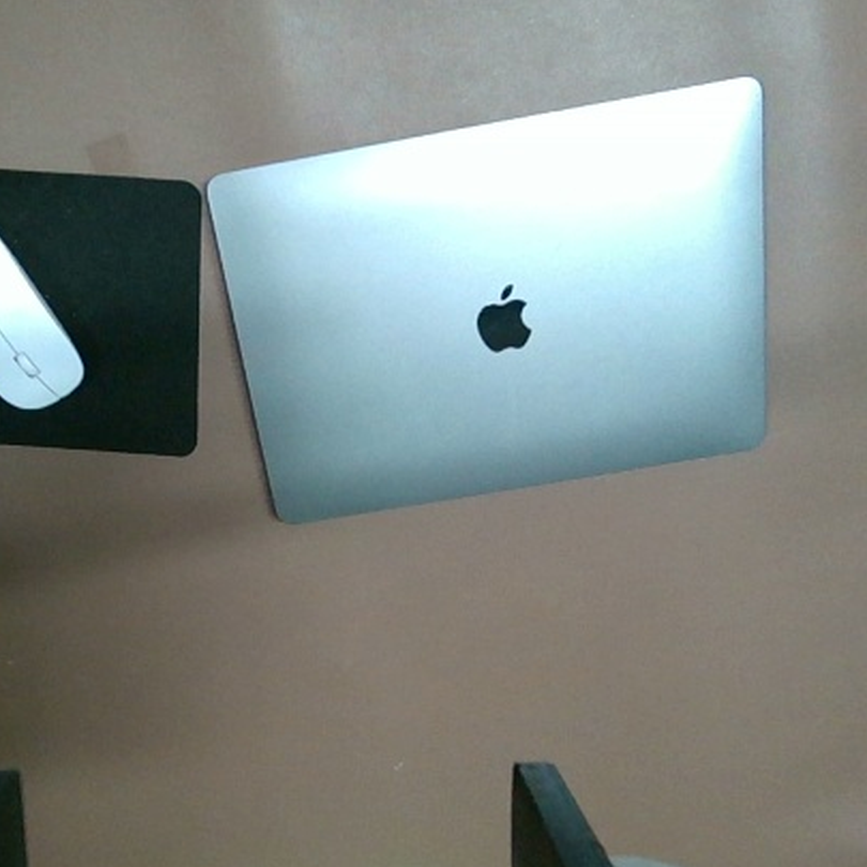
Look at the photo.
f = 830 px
[INFO] fingertip approach distance the laptop at x=516, y=302 (millimetres): 326
[INFO] hand lateral shift for the laptop at x=516, y=302 (millimetres; positive means right): 120
